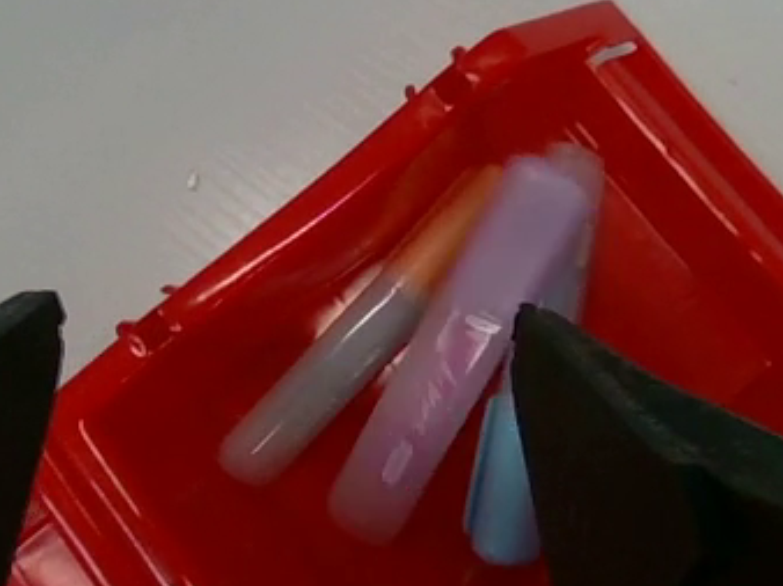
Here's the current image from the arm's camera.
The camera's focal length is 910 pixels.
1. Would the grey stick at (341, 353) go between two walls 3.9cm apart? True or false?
True
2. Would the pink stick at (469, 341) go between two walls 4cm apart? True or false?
True
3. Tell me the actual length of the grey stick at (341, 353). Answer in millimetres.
107mm
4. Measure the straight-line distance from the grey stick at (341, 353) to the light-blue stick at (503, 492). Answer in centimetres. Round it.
6cm
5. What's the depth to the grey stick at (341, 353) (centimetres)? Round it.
26cm
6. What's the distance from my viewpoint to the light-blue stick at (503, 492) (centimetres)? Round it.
24cm
